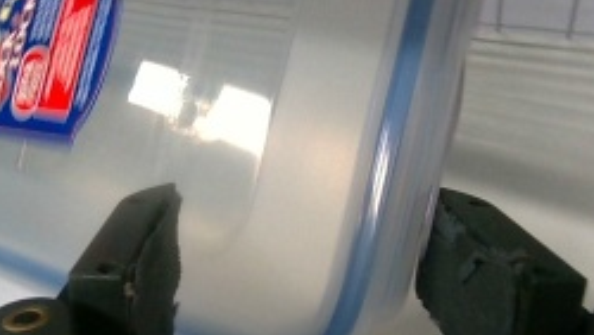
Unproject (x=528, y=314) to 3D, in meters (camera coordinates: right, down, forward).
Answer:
(0.031, 0.020, 0.072)

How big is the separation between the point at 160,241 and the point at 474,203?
0.185 feet

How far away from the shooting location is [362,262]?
0.095 m

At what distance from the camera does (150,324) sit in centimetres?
7.7

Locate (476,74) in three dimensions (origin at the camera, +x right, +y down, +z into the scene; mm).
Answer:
(69, -36, 210)

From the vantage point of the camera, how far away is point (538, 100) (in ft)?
0.637

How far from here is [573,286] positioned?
0.234ft

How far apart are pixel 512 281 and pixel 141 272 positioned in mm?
52

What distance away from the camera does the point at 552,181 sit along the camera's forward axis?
171 millimetres

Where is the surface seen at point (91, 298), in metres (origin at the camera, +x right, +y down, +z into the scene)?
(-0.028, 0.018, 0.068)

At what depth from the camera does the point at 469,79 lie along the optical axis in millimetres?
209

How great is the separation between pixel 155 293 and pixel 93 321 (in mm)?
13

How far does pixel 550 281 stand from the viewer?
71 mm

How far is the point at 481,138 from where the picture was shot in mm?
189

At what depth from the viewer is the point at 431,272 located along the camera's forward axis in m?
0.098

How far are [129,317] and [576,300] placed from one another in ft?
0.200
